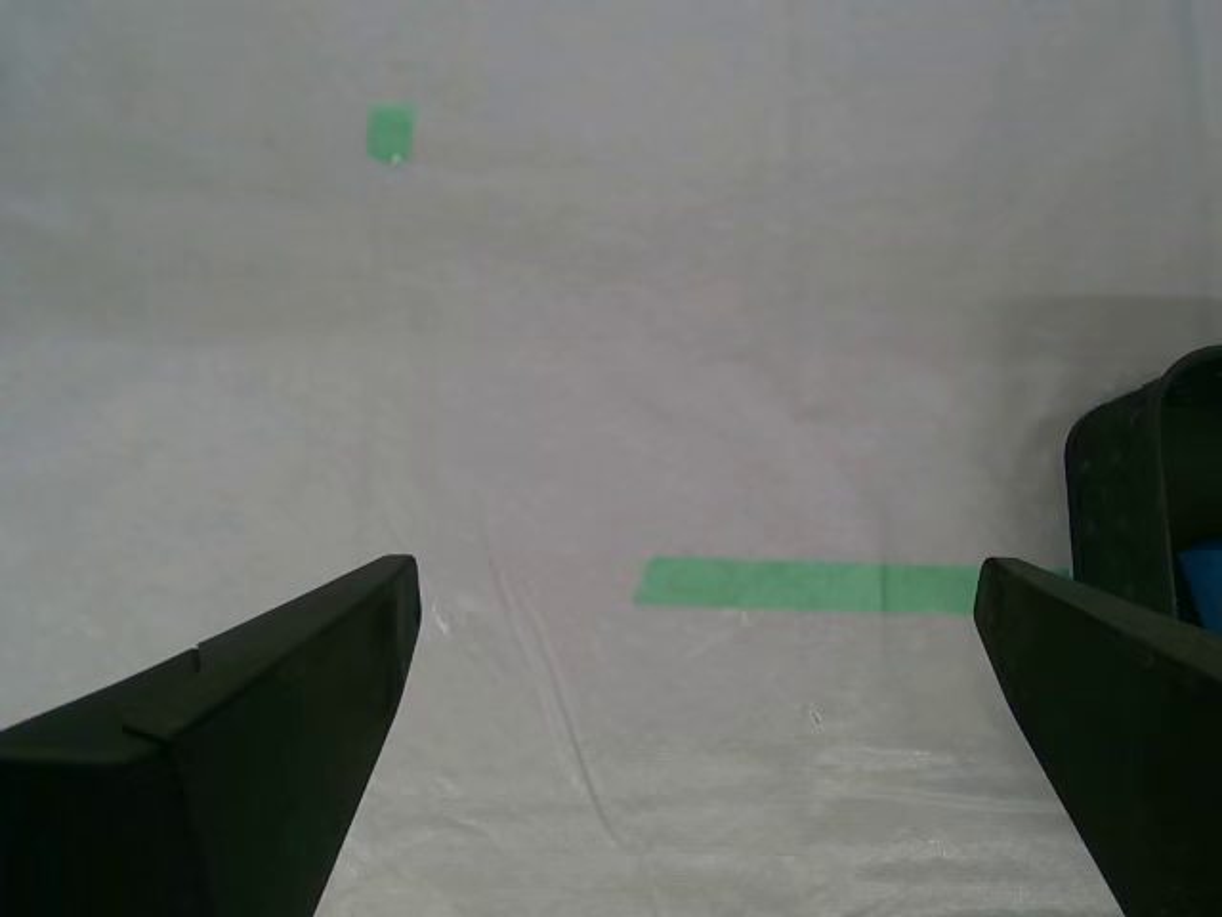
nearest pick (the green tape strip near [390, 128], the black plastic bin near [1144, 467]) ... the black plastic bin
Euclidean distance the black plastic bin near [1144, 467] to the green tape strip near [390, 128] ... 31.6 centimetres
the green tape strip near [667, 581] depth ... 29.0 centimetres
